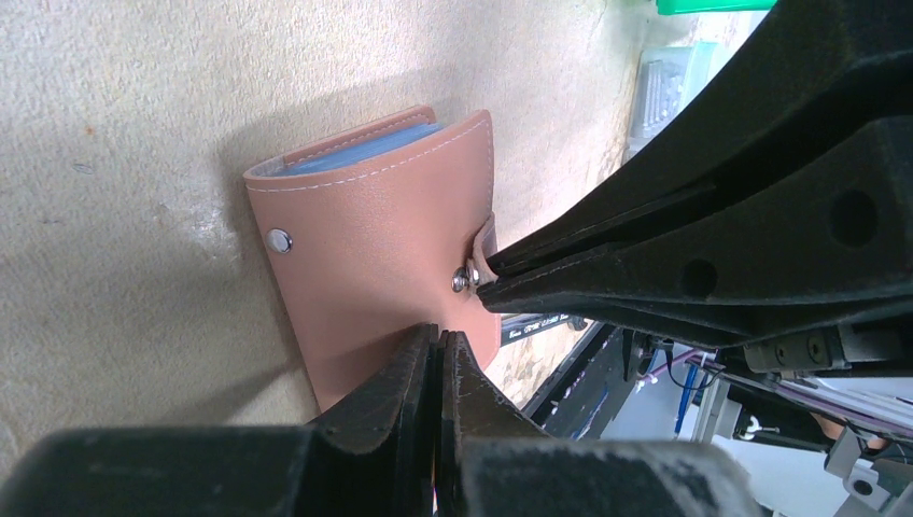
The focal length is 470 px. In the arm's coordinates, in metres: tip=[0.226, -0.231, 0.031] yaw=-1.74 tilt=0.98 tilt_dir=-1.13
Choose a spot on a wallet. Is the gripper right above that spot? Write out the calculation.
Wallet: at (371, 199)
Spot straight below the gripper: (378, 311)
Offset right in the image ≈ -0.023 m
Offset up in the image ≈ 0.048 m
Image right, in the arm's axes = (cos(yaw), sin(yaw)) = (cos(-1.74), sin(-1.74)) = (-0.168, -0.986)
Image up, in the arm's axes = (-sin(yaw), cos(yaw)) = (0.986, -0.168)
Move = offset right × image right + offset up × image up = -0.023 × (-0.168, -0.986) + 0.048 × (0.986, -0.168) = (0.051, 0.015) m
Goal = tip + move = (0.226, -0.231) + (0.051, 0.015) = (0.277, -0.216) m
Length of the move = √(0.051² + 0.015²) = 0.053 m
Lined up (within 0.02 m)? 0.053 ≥ 0.02, so no
